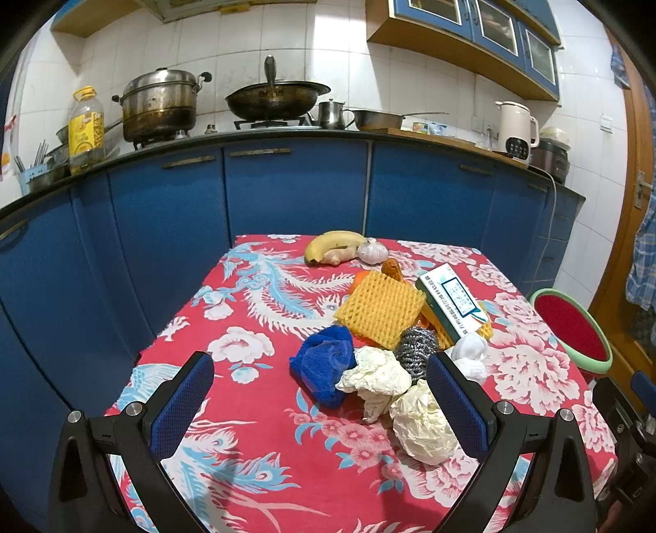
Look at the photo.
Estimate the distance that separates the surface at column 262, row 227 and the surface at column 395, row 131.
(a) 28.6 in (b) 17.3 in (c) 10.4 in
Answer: b
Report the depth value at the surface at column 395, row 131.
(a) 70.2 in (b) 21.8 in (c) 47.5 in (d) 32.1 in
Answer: b
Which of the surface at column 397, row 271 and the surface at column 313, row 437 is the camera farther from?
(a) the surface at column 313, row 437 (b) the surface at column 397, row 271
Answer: b
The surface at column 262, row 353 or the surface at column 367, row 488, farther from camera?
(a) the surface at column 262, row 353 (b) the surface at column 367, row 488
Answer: a
